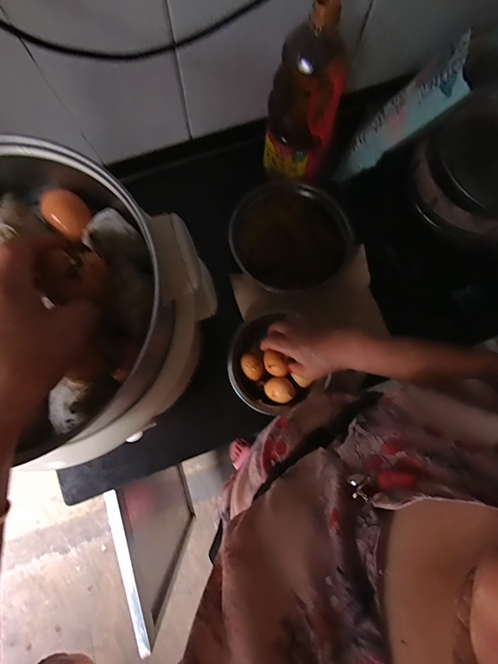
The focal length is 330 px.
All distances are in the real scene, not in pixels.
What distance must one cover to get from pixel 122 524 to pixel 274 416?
348 millimetres

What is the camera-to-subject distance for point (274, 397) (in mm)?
520

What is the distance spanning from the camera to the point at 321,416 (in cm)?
40.3

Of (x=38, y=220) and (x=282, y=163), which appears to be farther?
(x=282, y=163)

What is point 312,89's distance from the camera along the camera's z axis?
0.449 meters

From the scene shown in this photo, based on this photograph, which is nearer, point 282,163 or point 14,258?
point 14,258

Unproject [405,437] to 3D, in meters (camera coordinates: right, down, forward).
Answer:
(0.130, 0.087, 0.269)

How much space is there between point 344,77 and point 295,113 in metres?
0.080

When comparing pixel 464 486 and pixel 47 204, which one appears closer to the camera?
pixel 464 486

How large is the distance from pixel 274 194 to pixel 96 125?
31.4cm

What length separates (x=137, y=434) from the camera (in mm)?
454

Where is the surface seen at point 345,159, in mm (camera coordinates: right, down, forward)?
(186, -332, 625)

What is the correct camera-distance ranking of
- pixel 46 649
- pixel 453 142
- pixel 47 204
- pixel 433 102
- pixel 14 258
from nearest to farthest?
1. pixel 14 258
2. pixel 47 204
3. pixel 433 102
4. pixel 453 142
5. pixel 46 649

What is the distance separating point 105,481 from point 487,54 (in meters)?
0.920

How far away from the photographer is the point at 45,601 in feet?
3.834

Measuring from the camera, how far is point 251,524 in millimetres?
277

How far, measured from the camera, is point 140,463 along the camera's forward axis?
0.528 metres

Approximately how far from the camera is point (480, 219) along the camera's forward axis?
0.544 m

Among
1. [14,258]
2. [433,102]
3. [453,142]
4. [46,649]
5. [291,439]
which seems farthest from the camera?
[46,649]

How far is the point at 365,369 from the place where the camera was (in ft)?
1.367

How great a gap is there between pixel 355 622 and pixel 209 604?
118 millimetres

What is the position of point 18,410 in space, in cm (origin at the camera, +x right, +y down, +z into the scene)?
(-12.7, 4.3, 17.9)

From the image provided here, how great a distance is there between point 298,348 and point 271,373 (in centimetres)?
10.4
